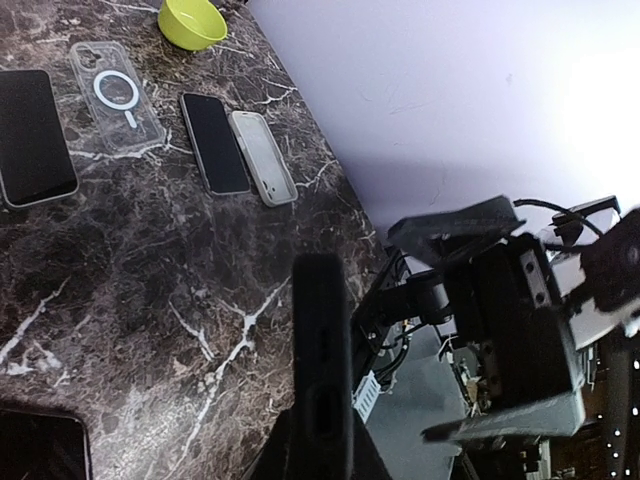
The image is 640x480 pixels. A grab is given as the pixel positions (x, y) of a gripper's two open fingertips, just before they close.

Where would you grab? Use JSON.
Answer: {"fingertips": [[91, 69], [145, 106]]}

